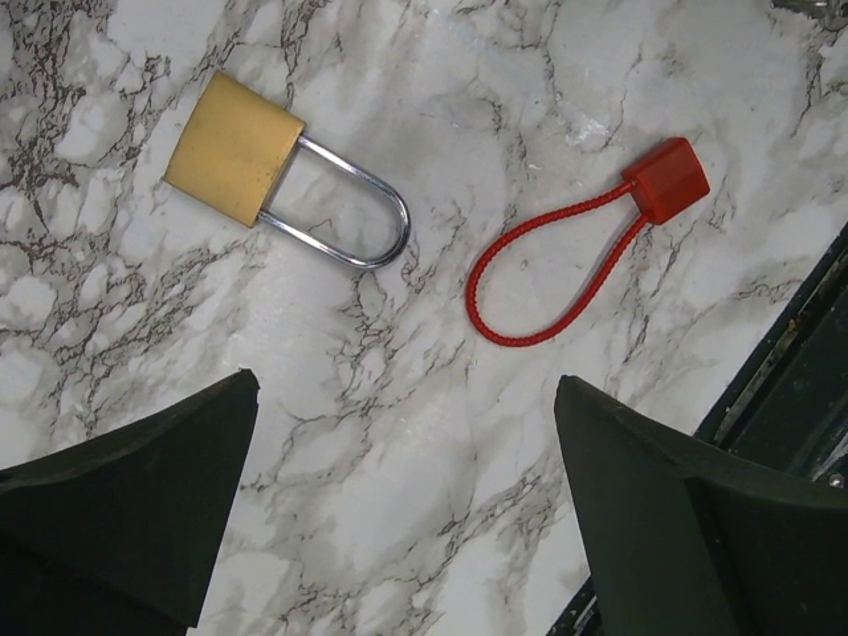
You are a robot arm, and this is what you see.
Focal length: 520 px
Distance of the brass padlock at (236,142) from the gripper fingertips (centimeters)?
Answer: 16 cm
